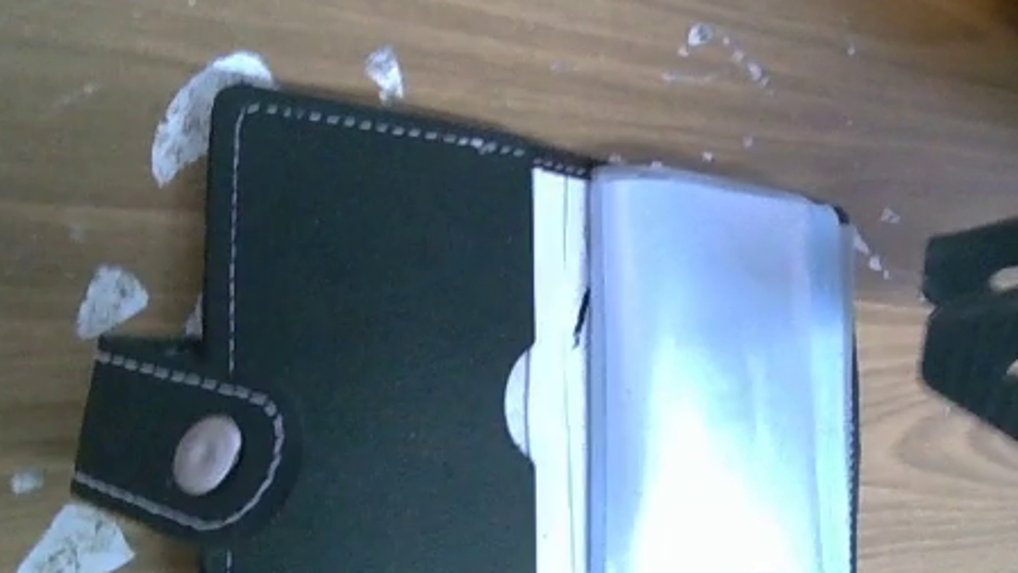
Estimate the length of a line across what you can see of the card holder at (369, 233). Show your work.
Physical size ≈ 7.5 cm
Opposite edges: (86, 402), (532, 466)
Apparent size = √((532 - 86)² + (466 - 402)²) = 451 px
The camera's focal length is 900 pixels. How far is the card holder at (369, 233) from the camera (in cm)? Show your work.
Distance from the camera = focal length · physical size / apparent size = 900 · 7.5 / 451 = 15.0 cm
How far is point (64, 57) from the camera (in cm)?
13.5
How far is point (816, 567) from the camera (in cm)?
20.7
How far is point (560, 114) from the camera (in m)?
0.19
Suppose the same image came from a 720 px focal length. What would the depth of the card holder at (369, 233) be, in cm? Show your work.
Distance from the camera = focal length · physical size / apparent size = 720 · 7.5 / 451 = 12.0 cm
